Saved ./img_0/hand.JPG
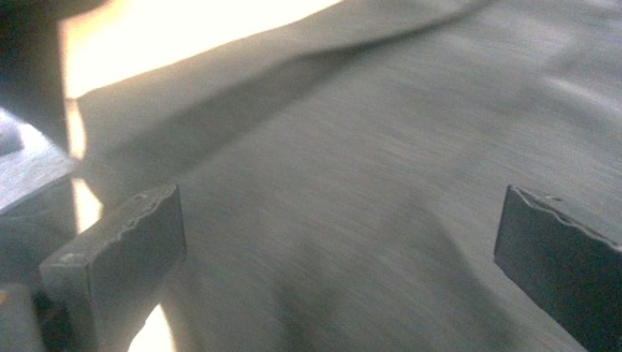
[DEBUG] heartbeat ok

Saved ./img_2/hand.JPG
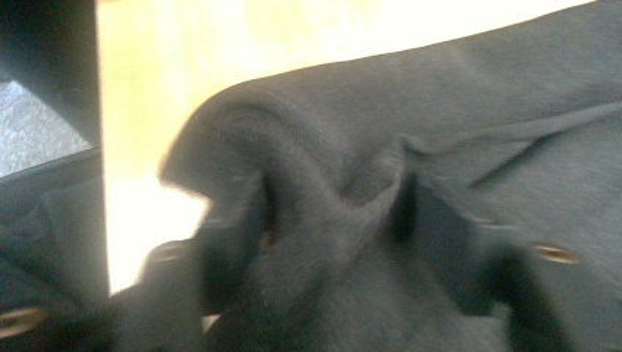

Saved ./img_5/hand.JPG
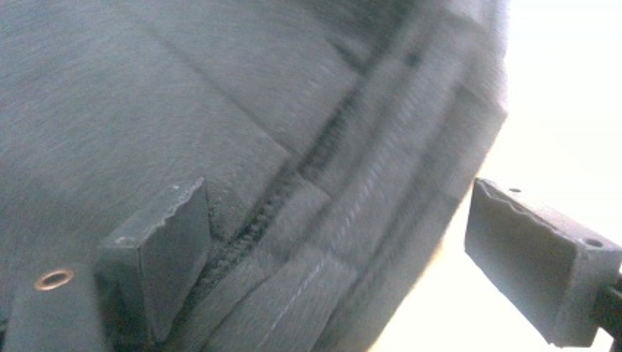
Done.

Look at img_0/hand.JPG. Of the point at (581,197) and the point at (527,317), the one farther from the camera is the point at (581,197).
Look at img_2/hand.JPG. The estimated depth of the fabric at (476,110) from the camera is 12.1 cm.
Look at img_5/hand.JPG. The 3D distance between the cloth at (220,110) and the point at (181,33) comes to 5.3 cm.
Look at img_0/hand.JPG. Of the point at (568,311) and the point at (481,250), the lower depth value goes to the point at (568,311).
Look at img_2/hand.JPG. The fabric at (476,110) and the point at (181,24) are 12.6 cm apart.
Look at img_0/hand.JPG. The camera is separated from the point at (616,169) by 16.1 cm.
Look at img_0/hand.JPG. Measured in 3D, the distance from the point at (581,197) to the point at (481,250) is 5.9 cm.
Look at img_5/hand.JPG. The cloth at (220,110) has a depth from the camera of 14.0 cm.
